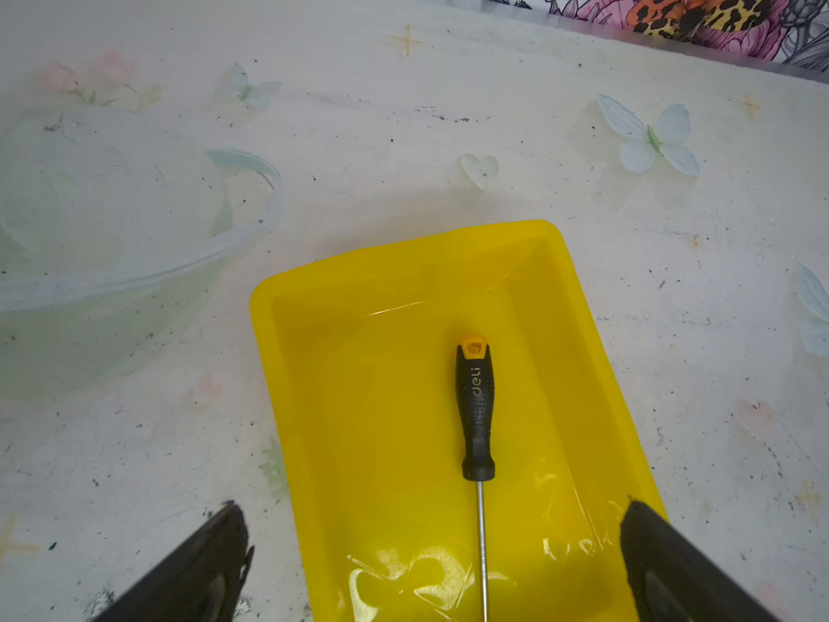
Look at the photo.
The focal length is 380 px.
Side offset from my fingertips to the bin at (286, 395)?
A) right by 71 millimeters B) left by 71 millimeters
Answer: B
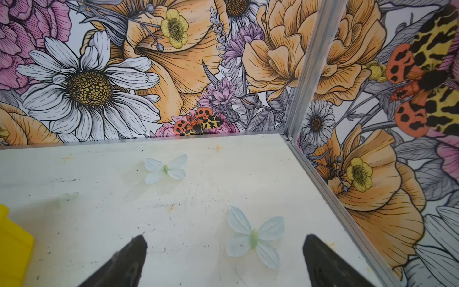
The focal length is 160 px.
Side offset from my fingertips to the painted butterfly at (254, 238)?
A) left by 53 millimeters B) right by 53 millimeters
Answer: B
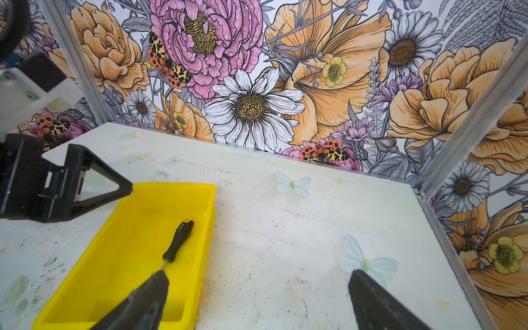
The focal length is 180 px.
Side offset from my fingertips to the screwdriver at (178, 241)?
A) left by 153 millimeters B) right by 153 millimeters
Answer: A
